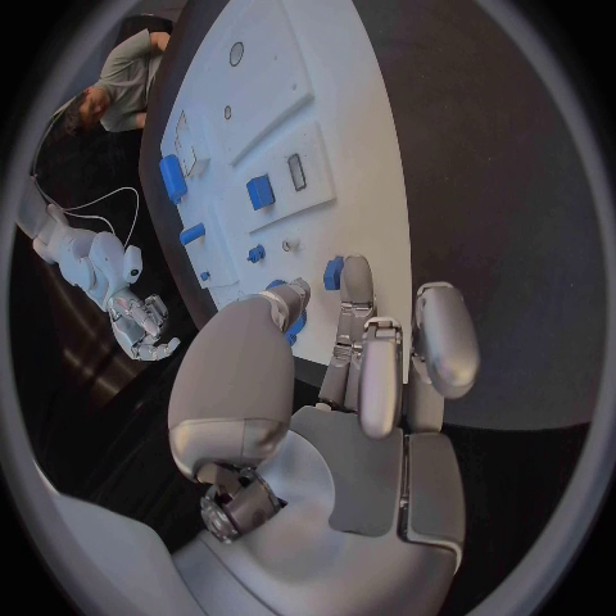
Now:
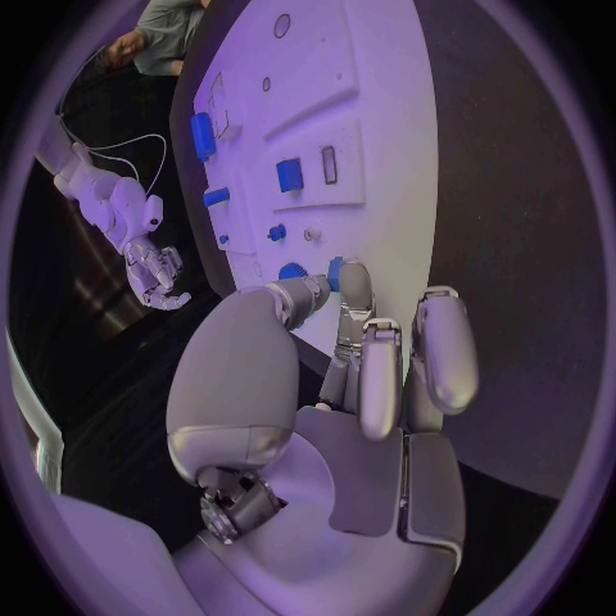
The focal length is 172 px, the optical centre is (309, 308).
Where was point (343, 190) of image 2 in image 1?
[313, 192]
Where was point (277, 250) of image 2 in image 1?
[259, 272]
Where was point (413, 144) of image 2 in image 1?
[372, 130]
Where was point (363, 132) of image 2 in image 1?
[324, 133]
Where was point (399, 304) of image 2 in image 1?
[387, 288]
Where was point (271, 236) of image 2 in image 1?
[251, 259]
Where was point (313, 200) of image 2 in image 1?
[287, 211]
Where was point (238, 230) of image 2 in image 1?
[217, 262]
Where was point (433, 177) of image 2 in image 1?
[395, 156]
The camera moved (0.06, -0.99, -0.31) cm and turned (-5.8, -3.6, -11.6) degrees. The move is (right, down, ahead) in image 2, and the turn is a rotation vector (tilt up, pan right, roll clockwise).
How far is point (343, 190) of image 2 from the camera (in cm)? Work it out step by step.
Same point in image 1: (313, 192)
Lens distortion: too large to triangulate
Estimated depth ≈ 11.7 cm
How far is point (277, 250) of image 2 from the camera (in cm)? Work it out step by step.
Same point in image 1: (259, 272)
Lens distortion: too large to triangulate
Estimated depth ≈ 21.8 cm
